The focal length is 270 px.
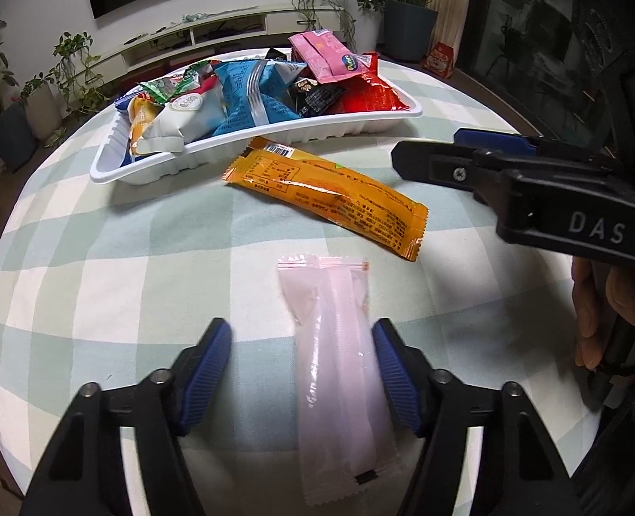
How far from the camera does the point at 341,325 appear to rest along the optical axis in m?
0.107

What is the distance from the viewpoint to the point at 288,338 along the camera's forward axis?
0.113 metres

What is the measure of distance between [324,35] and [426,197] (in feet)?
0.603

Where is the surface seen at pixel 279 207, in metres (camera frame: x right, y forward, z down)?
(-0.022, 0.150, -0.029)

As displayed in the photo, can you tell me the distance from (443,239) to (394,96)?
132mm

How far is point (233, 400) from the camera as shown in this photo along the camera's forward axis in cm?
9.7

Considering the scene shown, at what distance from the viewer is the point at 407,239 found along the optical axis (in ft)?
0.464

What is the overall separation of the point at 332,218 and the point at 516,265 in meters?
0.126

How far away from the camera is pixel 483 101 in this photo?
55.93 inches

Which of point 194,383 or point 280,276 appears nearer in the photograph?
point 194,383

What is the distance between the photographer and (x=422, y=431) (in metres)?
0.062

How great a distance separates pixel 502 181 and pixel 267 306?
109mm

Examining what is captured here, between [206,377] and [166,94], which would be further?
[166,94]

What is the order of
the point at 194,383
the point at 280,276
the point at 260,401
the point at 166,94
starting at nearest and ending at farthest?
the point at 194,383 < the point at 260,401 < the point at 280,276 < the point at 166,94

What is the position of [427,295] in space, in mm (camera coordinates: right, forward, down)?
(56, 126, 19)

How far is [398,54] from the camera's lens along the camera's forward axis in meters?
1.524

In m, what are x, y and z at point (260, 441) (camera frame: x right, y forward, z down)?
(-0.022, 0.089, 0.076)

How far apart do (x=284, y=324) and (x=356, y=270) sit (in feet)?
0.140

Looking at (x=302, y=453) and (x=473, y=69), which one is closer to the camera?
(x=302, y=453)

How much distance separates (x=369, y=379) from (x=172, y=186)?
0.540 feet

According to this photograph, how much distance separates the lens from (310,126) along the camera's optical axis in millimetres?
155

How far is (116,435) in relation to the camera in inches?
2.04

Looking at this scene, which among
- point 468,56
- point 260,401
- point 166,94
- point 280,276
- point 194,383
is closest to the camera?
point 194,383
